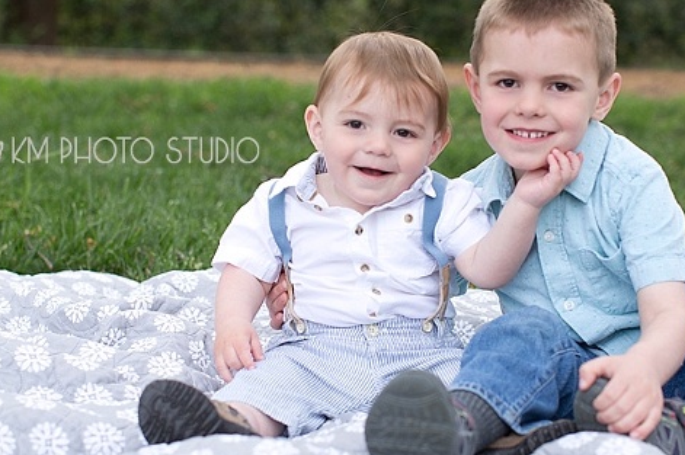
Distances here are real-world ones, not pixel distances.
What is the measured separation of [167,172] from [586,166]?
9.44ft

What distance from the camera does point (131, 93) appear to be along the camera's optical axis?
7412mm

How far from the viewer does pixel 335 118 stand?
258 cm

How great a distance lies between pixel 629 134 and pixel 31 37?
7.67 m

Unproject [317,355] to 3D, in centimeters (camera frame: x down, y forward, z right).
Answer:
(27, 261, -5)

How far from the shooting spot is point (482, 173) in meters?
2.77

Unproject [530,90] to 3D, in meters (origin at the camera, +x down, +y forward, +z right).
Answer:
(-0.27, 2.43, 0.37)

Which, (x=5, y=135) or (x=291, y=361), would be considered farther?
(x=5, y=135)

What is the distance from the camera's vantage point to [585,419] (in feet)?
7.25

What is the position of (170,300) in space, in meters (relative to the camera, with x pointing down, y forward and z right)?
(0.19, 3.22, -0.44)

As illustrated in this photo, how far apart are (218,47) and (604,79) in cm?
1127

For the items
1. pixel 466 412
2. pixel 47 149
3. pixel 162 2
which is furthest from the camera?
pixel 162 2

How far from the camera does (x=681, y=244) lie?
2424 mm

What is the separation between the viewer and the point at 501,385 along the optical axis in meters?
2.27

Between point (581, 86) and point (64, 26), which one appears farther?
point (64, 26)

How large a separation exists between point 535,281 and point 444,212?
239 millimetres

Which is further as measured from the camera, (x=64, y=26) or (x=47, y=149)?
(x=64, y=26)

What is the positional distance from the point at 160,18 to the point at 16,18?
1498 mm

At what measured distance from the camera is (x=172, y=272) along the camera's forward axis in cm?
344

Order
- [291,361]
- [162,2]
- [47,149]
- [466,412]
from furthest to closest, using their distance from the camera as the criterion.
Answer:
[162,2] > [47,149] > [291,361] > [466,412]

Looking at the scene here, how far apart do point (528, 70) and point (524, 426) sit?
2.25 feet

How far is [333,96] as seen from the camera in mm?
2587

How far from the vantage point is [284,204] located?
273 centimetres
